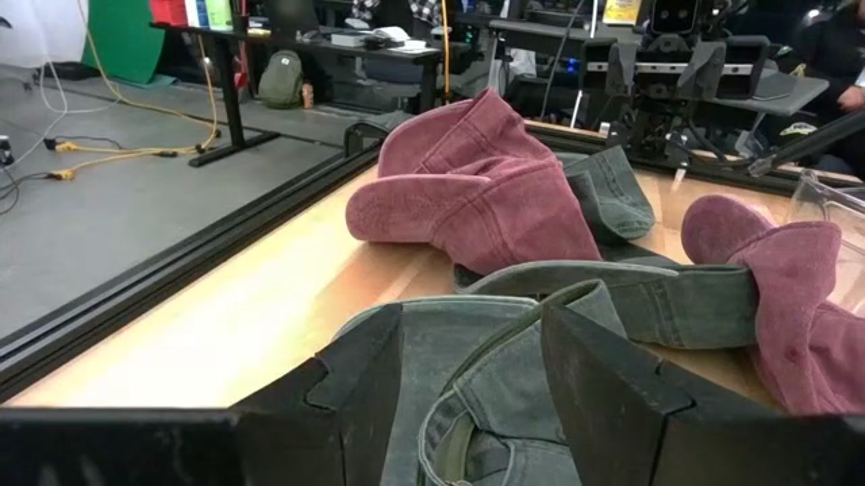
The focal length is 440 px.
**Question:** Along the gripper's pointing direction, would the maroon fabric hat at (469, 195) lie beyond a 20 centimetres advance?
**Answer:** Yes.

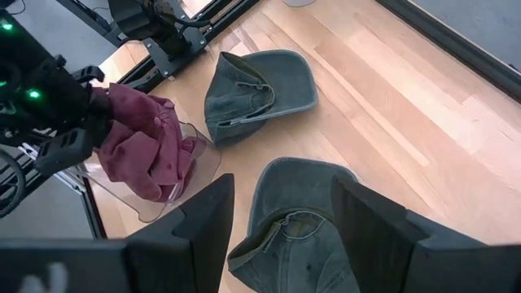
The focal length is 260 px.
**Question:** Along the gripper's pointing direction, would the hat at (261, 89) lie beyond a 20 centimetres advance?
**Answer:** Yes.

